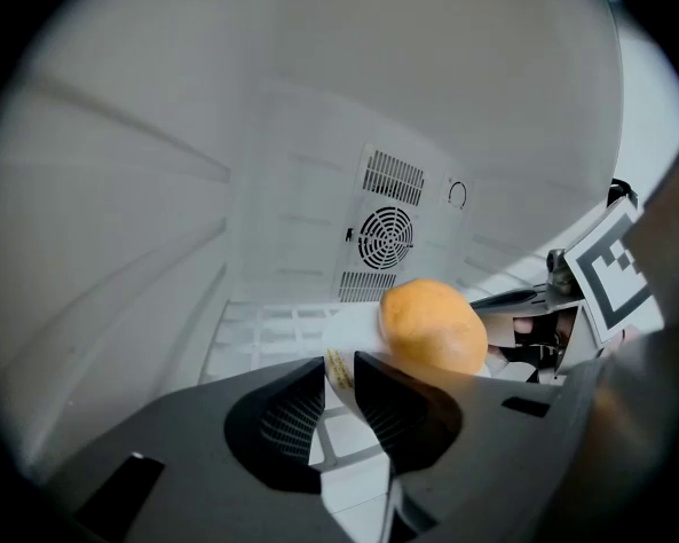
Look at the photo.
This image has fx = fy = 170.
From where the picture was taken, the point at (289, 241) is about 0.18 m away.
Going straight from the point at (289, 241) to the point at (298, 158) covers 0.08 m.
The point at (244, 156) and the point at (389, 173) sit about 0.15 m from each other.
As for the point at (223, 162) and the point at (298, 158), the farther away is the point at (298, 158).
